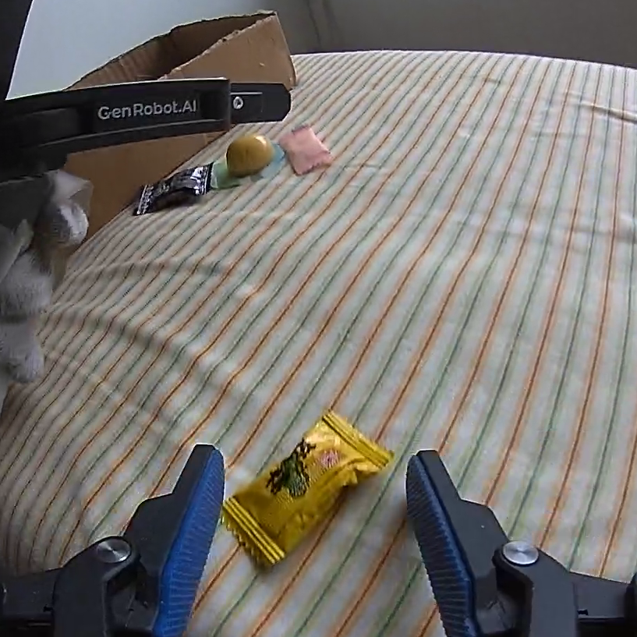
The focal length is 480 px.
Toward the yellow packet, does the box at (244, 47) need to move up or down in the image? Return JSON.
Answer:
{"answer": "down"}
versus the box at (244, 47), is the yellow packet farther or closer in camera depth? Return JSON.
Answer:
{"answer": "closer"}
